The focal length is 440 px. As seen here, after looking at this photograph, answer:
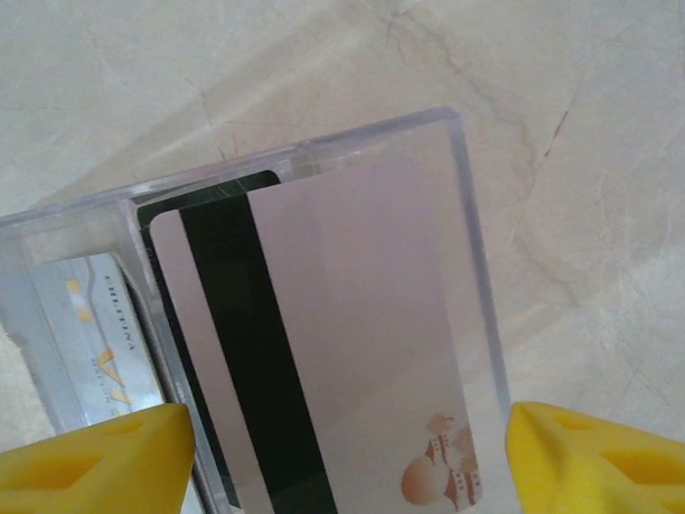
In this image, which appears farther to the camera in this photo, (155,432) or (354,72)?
(354,72)

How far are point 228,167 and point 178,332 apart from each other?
68 millimetres

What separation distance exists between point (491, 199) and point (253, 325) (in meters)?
0.102

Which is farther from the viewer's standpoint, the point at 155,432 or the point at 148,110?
the point at 148,110

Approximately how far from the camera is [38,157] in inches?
5.07

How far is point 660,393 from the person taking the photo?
6.97 inches

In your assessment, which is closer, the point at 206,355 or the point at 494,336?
the point at 206,355

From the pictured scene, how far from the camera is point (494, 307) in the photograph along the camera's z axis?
15.9cm

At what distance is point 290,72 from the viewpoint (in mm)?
137

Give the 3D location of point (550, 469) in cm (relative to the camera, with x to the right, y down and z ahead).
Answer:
(3.6, 3.7, 7.5)

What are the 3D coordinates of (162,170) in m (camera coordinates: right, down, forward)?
(-0.055, -0.026, 0.135)

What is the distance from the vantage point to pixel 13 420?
139 millimetres

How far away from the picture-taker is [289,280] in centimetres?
8.7

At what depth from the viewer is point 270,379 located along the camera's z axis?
89 mm

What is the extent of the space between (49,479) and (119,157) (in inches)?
3.66

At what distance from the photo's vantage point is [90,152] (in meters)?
0.131

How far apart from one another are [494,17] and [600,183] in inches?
2.74

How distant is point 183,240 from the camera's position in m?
0.081

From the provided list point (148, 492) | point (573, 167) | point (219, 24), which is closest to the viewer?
point (148, 492)

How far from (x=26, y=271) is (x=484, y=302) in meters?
0.149

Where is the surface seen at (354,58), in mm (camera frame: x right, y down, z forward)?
(4, -63, 139)

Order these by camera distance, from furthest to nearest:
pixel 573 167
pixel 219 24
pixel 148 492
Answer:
pixel 573 167, pixel 219 24, pixel 148 492

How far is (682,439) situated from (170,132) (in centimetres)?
23.1
